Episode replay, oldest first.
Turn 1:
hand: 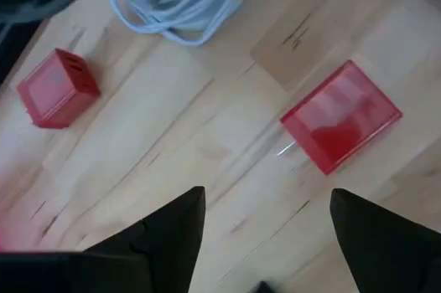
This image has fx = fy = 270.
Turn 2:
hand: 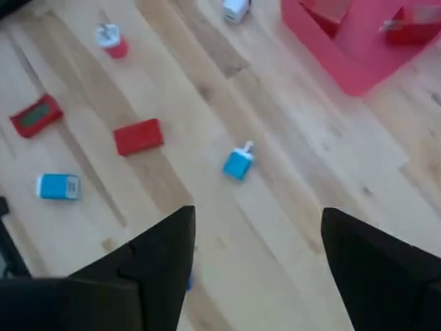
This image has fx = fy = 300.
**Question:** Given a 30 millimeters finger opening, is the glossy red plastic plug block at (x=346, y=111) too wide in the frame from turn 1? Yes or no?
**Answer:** Yes

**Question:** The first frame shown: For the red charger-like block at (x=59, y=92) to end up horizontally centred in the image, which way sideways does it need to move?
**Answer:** Right

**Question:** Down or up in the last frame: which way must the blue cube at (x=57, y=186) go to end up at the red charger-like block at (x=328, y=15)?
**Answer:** Up

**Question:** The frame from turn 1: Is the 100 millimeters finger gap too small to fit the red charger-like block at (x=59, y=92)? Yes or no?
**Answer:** No

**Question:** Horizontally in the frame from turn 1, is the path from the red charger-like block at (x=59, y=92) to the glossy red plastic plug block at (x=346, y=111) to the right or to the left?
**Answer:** Right

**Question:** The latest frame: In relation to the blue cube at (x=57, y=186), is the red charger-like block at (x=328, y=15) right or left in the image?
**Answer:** Right

